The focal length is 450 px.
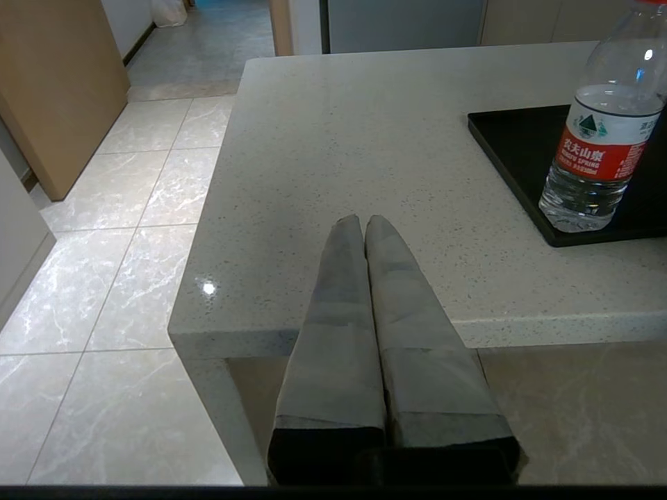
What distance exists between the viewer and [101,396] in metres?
1.289

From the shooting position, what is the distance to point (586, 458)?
1083mm

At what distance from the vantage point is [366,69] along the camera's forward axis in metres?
0.796

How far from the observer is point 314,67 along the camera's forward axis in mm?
813

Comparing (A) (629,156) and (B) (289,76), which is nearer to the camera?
(A) (629,156)

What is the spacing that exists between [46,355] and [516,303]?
1.491m

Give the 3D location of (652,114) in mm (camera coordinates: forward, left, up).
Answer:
(371, -257, 110)

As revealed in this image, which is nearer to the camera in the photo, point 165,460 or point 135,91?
point 165,460

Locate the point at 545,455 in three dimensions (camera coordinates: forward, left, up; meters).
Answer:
(1.094, -0.509, -0.498)

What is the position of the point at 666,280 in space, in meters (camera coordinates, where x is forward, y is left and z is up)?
(0.408, -0.296, -0.028)

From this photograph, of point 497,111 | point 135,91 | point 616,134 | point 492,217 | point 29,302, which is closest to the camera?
point 616,134

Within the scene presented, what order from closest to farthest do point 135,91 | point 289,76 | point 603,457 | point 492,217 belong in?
point 492,217, point 289,76, point 603,457, point 135,91

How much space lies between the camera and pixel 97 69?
2.449 metres

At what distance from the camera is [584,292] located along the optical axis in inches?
15.77

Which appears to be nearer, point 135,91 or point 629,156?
point 629,156

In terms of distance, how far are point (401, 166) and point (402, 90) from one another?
0.225 metres

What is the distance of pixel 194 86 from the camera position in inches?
116.52

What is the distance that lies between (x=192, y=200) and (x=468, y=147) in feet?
5.353

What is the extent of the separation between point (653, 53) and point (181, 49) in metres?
3.734

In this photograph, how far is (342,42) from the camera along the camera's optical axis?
1.929 m

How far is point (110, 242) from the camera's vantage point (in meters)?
1.803

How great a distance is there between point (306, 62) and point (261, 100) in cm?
16.8

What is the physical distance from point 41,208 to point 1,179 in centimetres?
49.7
